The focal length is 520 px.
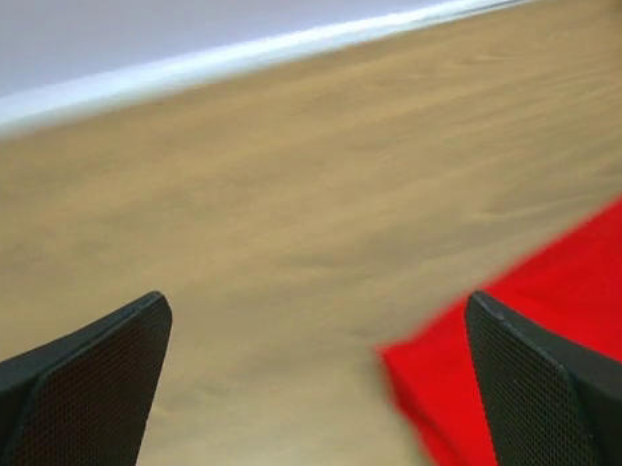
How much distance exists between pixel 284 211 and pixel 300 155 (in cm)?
6.1

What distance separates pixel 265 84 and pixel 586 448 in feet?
1.604

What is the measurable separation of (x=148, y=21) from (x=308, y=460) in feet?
1.421

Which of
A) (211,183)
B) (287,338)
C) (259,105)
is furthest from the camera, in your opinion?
(259,105)

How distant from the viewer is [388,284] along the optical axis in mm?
411

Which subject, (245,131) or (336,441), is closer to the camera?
(336,441)

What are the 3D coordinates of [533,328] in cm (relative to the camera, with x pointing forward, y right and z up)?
(11.1, 4.9, -2.1)

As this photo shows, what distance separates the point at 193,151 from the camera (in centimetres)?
48.3

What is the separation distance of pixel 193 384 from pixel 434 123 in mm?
316

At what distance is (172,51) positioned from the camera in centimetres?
55.0

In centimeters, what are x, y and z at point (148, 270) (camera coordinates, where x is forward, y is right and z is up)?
(42.3, -13.0, -3.0)

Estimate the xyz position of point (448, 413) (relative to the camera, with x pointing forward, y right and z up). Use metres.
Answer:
(0.337, 0.090, -0.119)

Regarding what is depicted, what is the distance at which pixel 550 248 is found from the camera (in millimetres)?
413

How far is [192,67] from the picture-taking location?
53.7cm

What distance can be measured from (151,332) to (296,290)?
274mm

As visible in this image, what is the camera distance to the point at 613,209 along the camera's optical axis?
16.83 inches

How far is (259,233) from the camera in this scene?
0.437m

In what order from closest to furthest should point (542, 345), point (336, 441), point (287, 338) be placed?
point (542, 345) → point (336, 441) → point (287, 338)

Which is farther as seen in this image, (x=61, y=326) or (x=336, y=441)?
(x=61, y=326)

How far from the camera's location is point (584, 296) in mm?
386

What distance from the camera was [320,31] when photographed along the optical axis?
561mm

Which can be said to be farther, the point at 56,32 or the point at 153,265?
the point at 56,32

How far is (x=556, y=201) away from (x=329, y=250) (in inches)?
8.03
